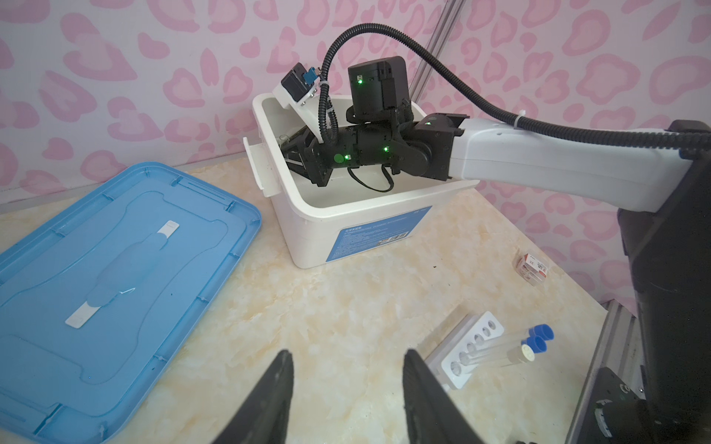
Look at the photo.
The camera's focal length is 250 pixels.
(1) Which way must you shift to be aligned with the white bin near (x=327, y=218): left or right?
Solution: left
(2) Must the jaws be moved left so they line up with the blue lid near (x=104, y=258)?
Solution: yes
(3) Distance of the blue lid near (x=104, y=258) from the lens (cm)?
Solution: approx. 34.6 centimetres
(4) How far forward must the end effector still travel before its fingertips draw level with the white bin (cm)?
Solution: approx. 18.9 centimetres
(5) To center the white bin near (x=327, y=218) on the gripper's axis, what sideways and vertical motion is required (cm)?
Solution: 1.8 centimetres left; 3.4 centimetres down
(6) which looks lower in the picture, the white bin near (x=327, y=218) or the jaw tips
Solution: the jaw tips
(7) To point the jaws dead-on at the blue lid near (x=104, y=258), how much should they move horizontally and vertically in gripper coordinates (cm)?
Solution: 33.1 centimetres left; 11.0 centimetres down
